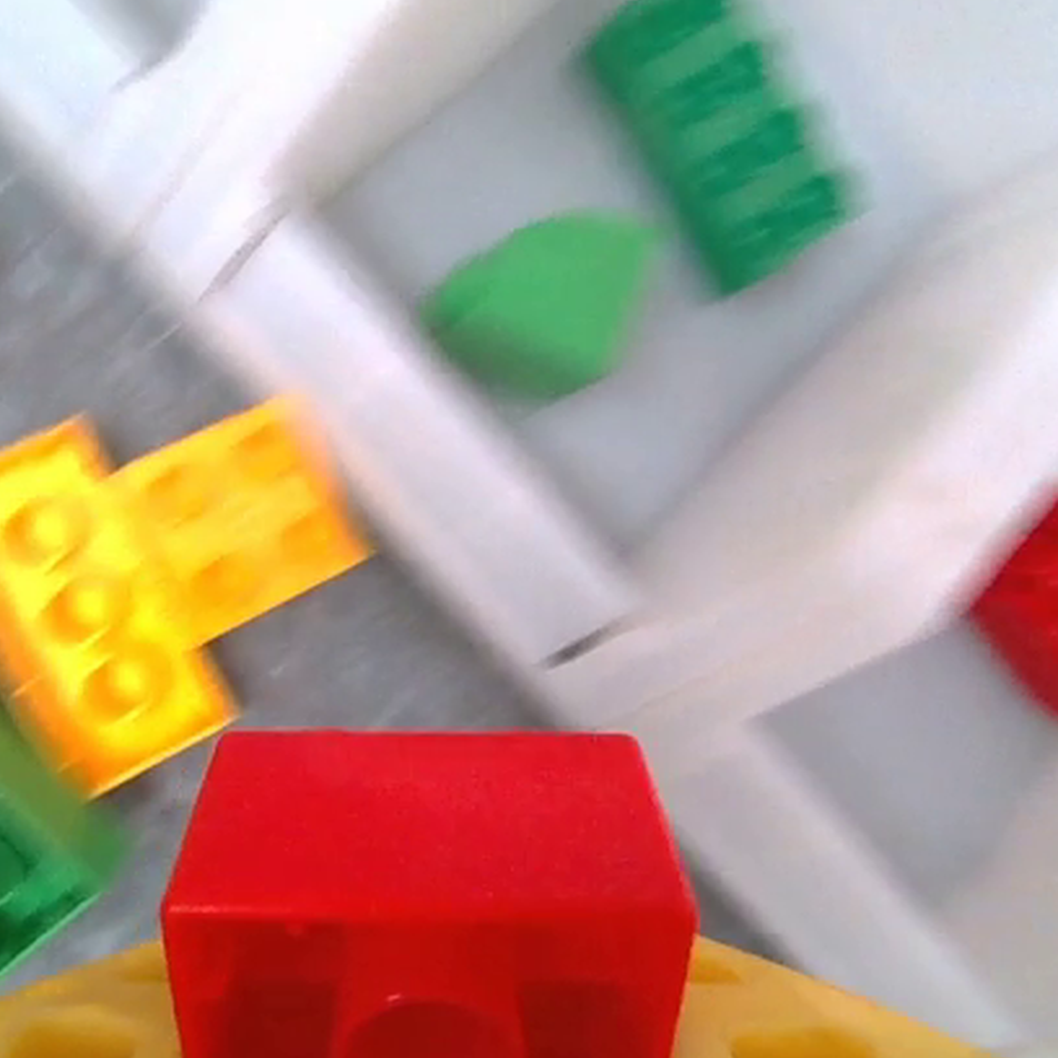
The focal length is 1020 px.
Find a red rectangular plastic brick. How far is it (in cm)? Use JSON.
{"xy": [426, 932], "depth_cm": 5.9}
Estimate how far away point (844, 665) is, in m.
0.17
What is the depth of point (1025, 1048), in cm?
20.3
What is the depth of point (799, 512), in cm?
17.1
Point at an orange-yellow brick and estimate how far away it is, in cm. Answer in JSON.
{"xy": [24, 530], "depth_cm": 18.7}
